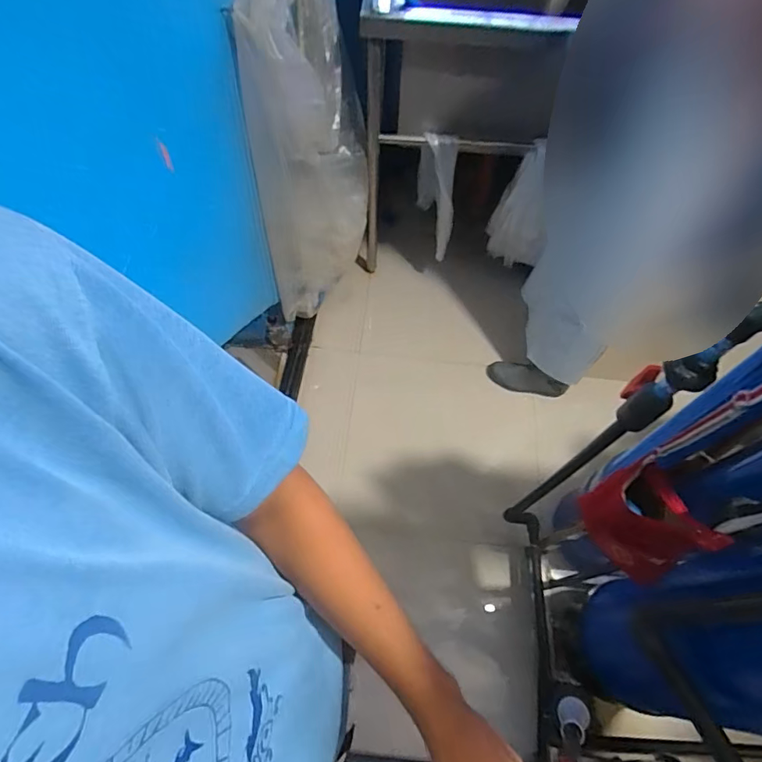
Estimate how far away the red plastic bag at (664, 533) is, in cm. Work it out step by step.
Edge pixels: (578, 502), (731, 543)
True span ≈ 24.3 cm
Span in the image = √((731 − 578)² + (543 − 502)²) = 158 px
Focal length ≈ 470 px
Depth = focal length × true span / span in the image = 470 × 24.3 / 158 = 72.3 cm
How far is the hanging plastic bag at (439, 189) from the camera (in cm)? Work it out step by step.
Edge pixels: (445, 135), (437, 261)
True span ≈ 37.2 cm
Span in the image = √((445 − 437)² + (261 − 135)²) = 126 px
Depth = focal length × true span / span in the image = 470 × 37.2 / 126 = 138.8 cm
